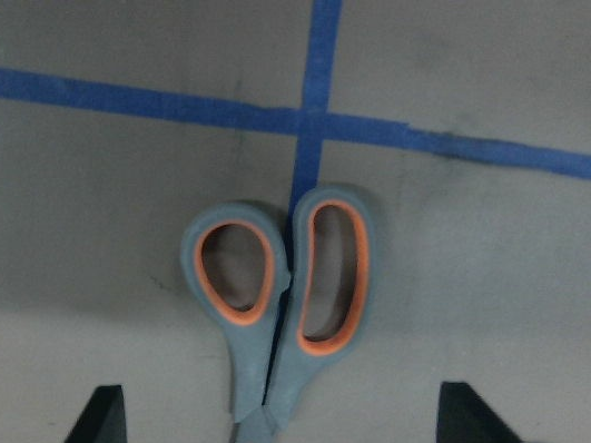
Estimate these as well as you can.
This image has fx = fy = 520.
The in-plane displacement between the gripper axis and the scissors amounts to 0.5 cm to the left and 3.2 cm down.
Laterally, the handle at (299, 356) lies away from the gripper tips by 1.0 cm to the right.
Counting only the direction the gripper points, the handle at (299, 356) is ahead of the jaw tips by 5.5 cm.
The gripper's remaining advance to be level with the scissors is 5.7 cm.
